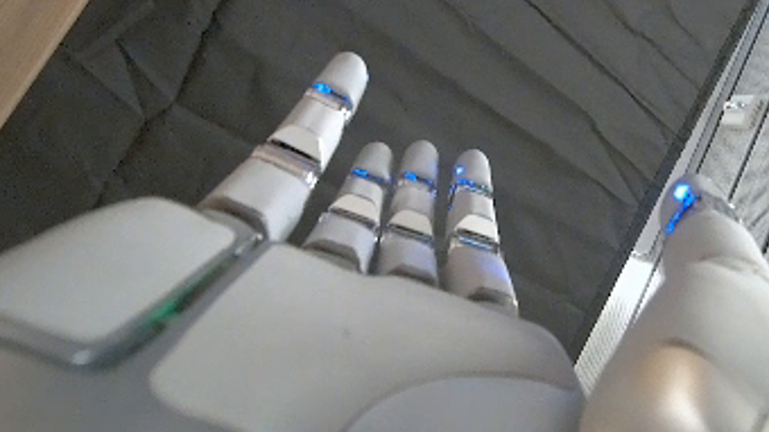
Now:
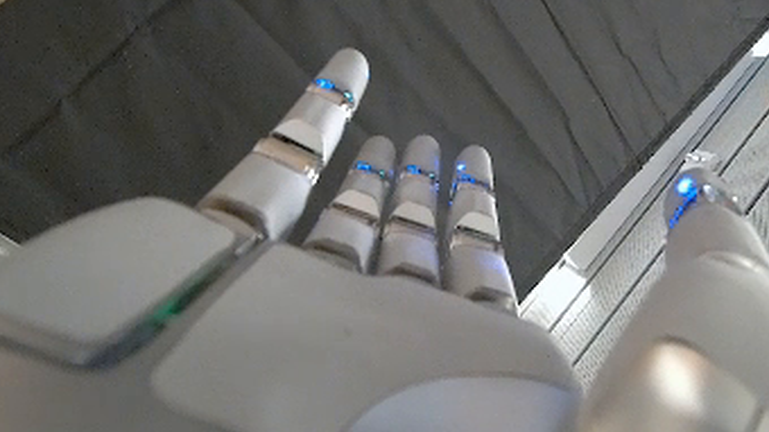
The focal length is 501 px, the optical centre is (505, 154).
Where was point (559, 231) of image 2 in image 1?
[614, 239]
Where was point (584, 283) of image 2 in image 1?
[651, 269]
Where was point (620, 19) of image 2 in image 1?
out of view
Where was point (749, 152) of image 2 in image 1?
out of view
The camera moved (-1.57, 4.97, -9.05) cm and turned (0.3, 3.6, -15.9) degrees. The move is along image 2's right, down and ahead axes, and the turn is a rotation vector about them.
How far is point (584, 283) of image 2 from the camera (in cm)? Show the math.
Match in image 1: (651, 269)
Lens distortion: small, but non-square pixels can throw off triangulation
Depth by eye ~ 203.7 cm
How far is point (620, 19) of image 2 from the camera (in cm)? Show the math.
Match in image 1: out of view, so can't triangulate
Depth by eye ~ 99.3 cm
